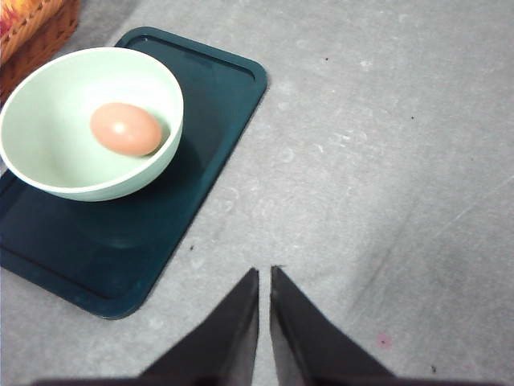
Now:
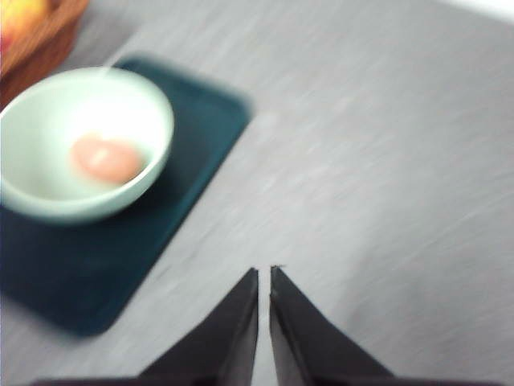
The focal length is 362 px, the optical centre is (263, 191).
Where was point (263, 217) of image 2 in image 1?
[286, 191]
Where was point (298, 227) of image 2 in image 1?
[323, 201]
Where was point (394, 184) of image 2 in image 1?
[423, 151]
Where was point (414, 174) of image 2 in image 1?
[444, 138]
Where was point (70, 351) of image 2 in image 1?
[102, 333]
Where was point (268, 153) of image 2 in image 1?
[288, 123]
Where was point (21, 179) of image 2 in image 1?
[37, 163]
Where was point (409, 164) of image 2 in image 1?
[438, 128]
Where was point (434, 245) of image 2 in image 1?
[465, 214]
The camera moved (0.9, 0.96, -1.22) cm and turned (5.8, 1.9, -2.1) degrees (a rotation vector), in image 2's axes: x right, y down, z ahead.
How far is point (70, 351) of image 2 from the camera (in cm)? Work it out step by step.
Same point in image 1: (102, 333)
Lens distortion: small
Corrected for the turn = (102, 333) rotated by (-5.8, -1.9, 2.1) degrees = (73, 373)
Disparity in y = 373 − 351 = 22 px
Pixels from centre = 373 − 191 = 182 px
Depth = (focal length × move down − pixels from centre × move ahead) ÷ disparity = (362 × 0.96 − 182 × (-1.22)) ÷ 22 = (347.52 − (-222.04)) ÷ 22 = 569.56 ÷ 22 = 25.9 cm
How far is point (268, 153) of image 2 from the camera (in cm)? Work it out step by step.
Same point in image 1: (288, 123)
Lens distortion: small
Corrected for the turn = (288, 123) rotated by (-5.8, -1.9, 2.1) degrees = (277, 161)
Disparity in x = 277 − 268 = 9 px, too small to triangulate
Depth ≈ 36.9 cm
